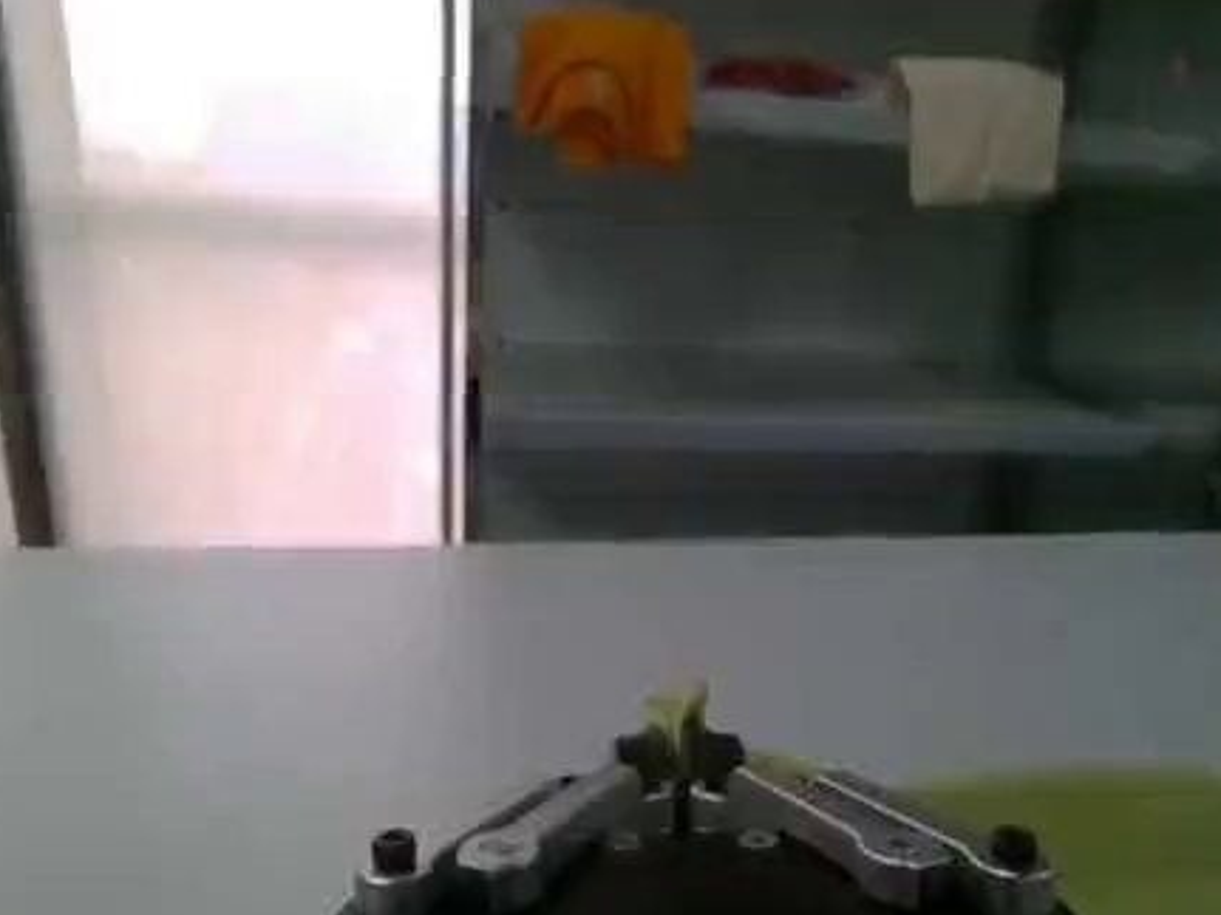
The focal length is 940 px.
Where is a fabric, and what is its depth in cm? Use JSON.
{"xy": [604, 60], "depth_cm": 96.0}
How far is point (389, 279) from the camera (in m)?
1.55
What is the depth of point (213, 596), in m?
0.46
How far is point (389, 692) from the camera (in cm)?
38.6
